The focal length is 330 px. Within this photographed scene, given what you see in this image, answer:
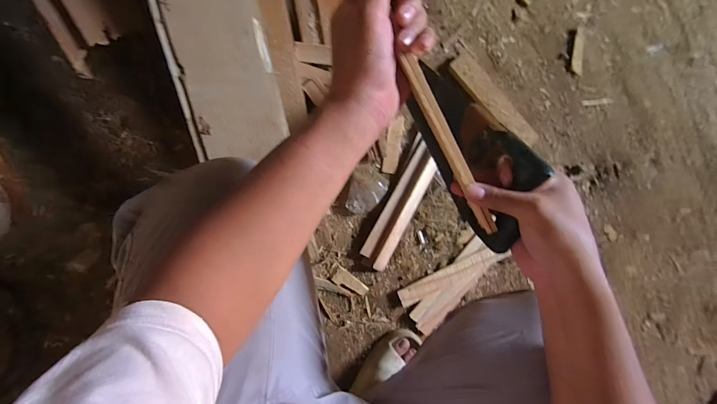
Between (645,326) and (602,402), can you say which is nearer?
(602,402)

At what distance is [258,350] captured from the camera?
331mm

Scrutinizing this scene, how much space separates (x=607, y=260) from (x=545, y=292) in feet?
2.03

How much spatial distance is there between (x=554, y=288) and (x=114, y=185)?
748 mm

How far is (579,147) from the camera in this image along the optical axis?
2.489 feet

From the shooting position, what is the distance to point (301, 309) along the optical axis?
1.284ft

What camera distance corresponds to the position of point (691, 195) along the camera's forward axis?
0.78m

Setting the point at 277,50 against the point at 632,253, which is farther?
the point at 632,253

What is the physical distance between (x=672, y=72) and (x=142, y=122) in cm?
115.8

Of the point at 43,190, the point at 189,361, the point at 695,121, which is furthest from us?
the point at 695,121

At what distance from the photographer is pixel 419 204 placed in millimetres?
715

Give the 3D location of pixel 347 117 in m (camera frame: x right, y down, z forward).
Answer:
(-0.009, -0.073, 0.283)

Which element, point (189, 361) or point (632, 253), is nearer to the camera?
point (189, 361)

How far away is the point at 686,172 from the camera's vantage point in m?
0.77

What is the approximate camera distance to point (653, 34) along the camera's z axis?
742mm

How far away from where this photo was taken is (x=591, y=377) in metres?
0.30

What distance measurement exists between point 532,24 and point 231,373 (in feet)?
2.87

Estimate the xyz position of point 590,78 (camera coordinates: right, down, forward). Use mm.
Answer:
(527, -280, 739)

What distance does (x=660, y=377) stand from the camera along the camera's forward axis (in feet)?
2.63

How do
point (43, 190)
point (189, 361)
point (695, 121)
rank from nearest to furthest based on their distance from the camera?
point (189, 361)
point (43, 190)
point (695, 121)

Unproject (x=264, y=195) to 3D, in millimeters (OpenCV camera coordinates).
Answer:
(-80, -5, 277)

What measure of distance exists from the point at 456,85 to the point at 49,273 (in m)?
0.92

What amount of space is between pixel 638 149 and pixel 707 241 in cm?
29.6
